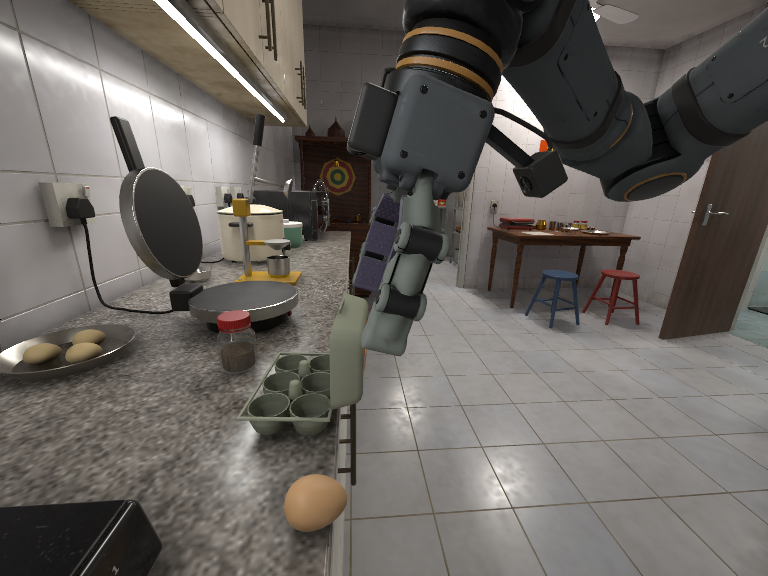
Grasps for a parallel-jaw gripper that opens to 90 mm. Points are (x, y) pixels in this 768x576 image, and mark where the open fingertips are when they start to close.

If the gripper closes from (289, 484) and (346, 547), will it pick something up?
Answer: Yes

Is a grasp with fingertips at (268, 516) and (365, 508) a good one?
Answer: Yes

